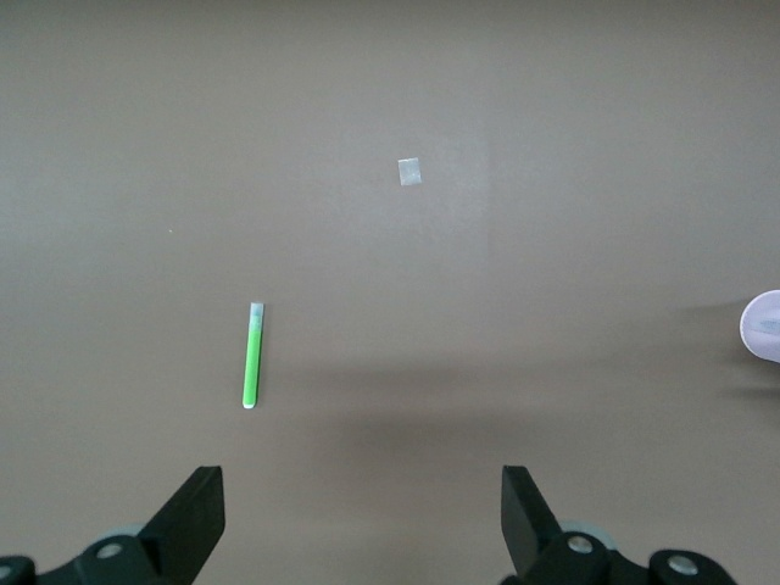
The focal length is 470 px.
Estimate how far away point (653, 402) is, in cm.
55.1
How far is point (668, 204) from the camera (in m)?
0.532
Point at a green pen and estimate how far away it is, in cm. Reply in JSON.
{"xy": [252, 355], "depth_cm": 58.3}
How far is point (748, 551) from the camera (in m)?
0.555
